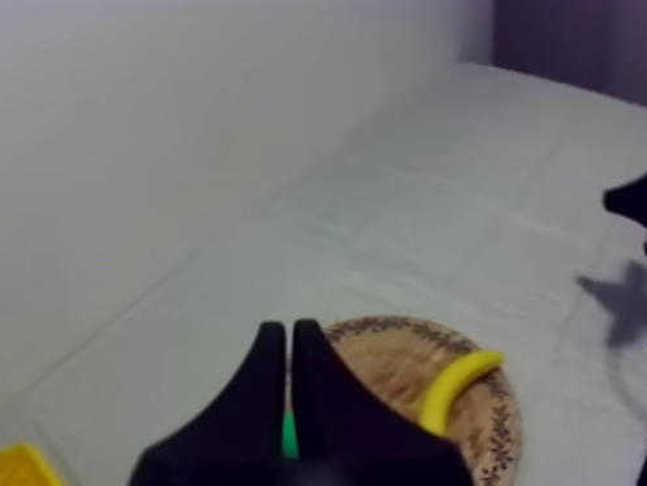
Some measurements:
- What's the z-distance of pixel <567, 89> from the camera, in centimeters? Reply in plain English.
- Relative to the camera, pixel <567, 89> sits at a depth of 110 centimeters.
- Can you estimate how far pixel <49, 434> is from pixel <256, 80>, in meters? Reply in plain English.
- distance from pixel <256, 80> to pixel <49, 434> is roughly 0.66 meters
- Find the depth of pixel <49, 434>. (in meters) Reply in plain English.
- In camera coordinates, pixel <49, 434> has a depth of 0.60 meters.
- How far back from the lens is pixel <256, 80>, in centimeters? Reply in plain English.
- In camera coordinates, pixel <256, 80> has a depth of 82 centimeters.
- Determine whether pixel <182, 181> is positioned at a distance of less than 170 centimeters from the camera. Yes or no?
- Yes
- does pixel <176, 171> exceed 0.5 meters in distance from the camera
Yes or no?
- Yes
